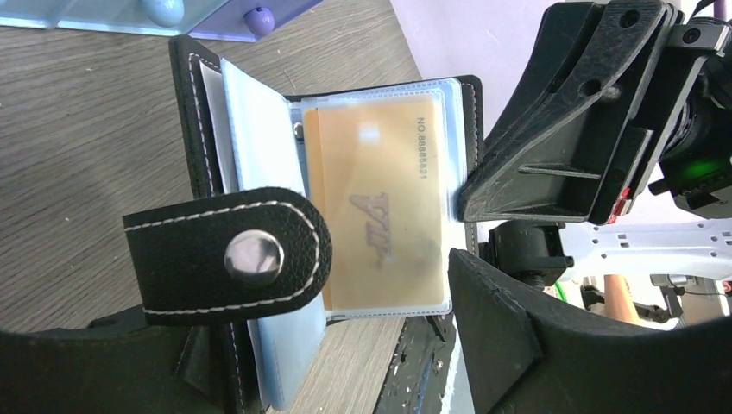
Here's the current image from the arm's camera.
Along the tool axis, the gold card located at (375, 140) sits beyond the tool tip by 0.033 m.
